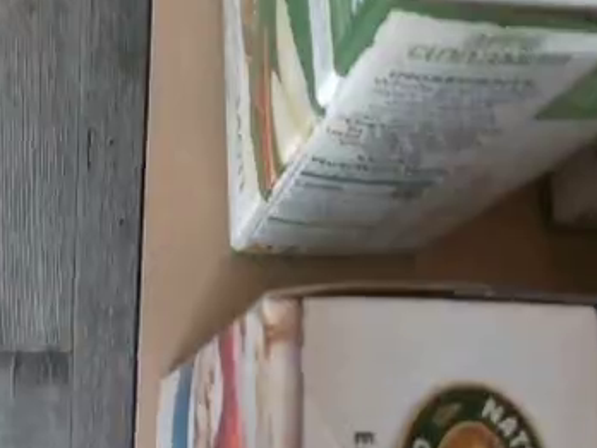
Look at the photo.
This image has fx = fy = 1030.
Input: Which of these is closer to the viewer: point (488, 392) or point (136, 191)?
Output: Point (488, 392).
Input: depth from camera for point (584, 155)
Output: About 32.8 cm.
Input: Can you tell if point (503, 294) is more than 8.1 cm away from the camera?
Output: Yep.
